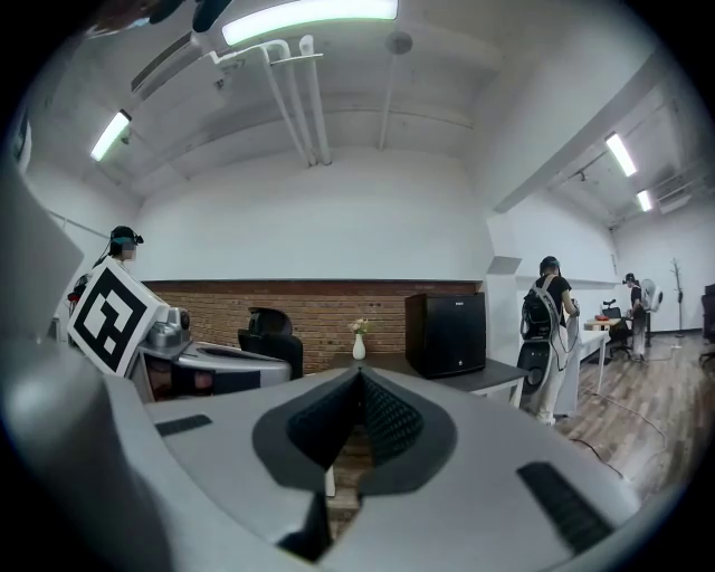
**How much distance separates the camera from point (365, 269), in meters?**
Its depth is about 1.538m.

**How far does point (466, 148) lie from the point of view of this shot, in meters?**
Estimated at 1.584m.

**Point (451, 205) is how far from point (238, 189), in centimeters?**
That's roughly 258.4cm.

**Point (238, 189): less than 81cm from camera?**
No

